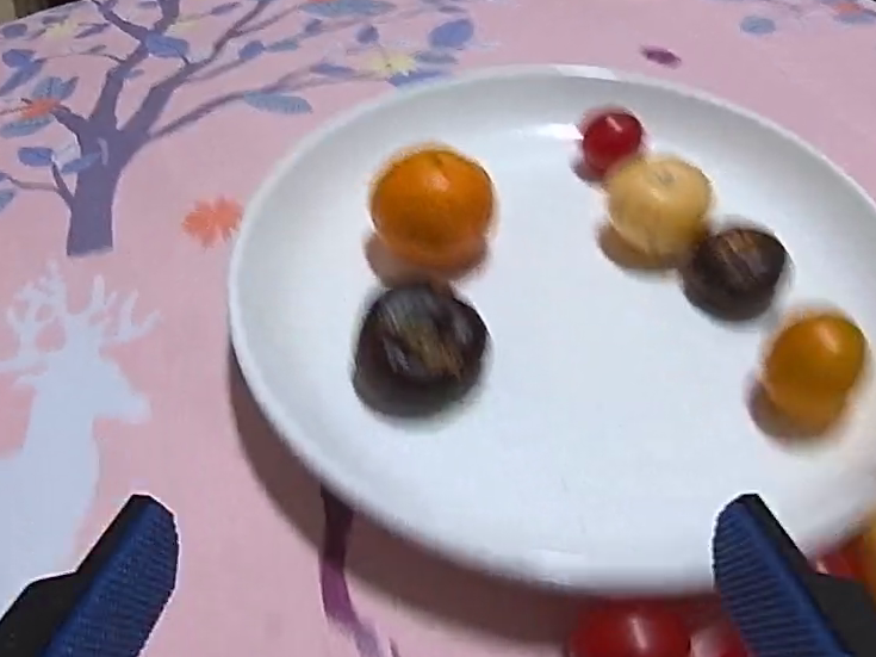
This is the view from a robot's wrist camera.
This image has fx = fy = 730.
- To bring the white plate near (589, 463) to the middle of the view, should the viewport pan right or left?
A. left
B. right
- B
- Sweeping across the image from its left edge, which of the small orange fruit near (430, 205) or the cherry tomato near (622, 651) would the gripper draw level with first?
A. the small orange fruit
B. the cherry tomato
- A
- Assuming identical actual sizes, which would cover fewer pixels: the small orange fruit near (430, 205) or the cherry tomato near (622, 651)?
A. the cherry tomato
B. the small orange fruit
- B
- If arms enter from the left and right edges of the photo and the nearer arm always does the grasp, should the left arm take the cherry tomato near (622, 651)?
A. no
B. yes
- A
